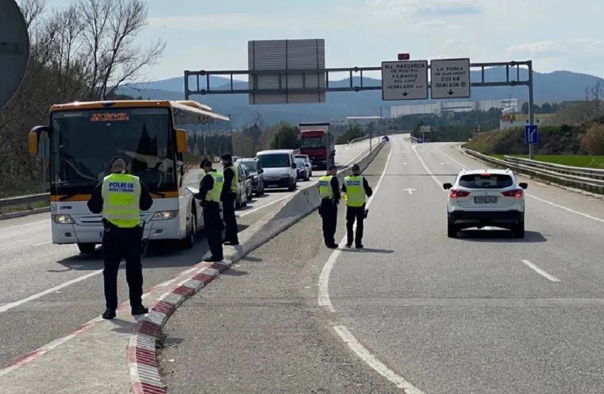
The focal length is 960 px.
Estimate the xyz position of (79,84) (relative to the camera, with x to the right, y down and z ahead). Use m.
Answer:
(-13.70, -6.92, 59.16)

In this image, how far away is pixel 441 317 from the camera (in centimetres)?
1102

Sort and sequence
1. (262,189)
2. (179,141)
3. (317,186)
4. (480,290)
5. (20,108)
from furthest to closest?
(20,108), (262,189), (317,186), (179,141), (480,290)

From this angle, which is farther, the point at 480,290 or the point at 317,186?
the point at 317,186

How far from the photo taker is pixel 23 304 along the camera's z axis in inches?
499

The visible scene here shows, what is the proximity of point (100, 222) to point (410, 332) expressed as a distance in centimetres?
950

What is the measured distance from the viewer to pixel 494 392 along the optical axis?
7449 millimetres

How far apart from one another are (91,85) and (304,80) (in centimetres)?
1440

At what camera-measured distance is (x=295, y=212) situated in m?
27.6

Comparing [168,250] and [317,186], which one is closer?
[168,250]

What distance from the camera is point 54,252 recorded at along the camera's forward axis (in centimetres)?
2028

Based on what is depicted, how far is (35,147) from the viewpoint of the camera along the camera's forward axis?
17.7 metres

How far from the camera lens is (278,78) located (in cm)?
5416

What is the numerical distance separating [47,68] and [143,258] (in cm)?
4291

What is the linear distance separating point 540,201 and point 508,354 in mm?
27376

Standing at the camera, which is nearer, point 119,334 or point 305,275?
point 119,334

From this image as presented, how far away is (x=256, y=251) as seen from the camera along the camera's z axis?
760 inches

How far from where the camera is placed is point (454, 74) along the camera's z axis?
176ft

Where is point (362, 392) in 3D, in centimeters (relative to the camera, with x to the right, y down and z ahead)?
(47, 153, 752)

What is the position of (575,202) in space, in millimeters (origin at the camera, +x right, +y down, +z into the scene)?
(9901, 182, 34781)

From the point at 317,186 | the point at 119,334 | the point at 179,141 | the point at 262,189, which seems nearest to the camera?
the point at 119,334

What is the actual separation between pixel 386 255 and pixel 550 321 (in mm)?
7529

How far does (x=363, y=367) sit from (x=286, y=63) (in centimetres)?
4624
